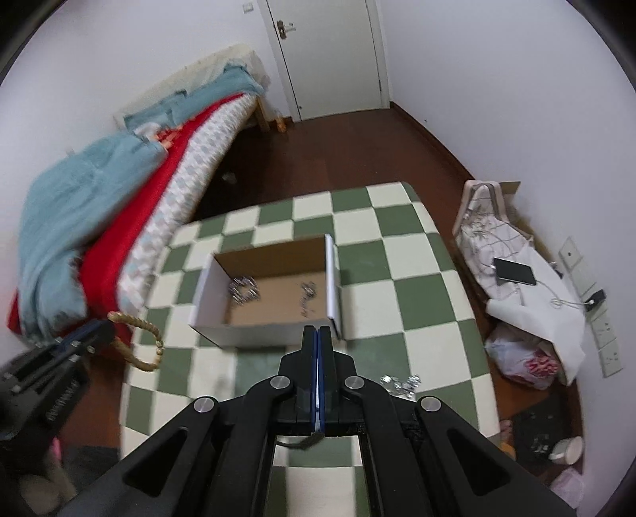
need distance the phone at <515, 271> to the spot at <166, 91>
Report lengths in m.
2.676 m
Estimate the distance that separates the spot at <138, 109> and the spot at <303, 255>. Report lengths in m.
2.557 m
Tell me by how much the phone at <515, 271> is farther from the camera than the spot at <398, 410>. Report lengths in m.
0.469 m
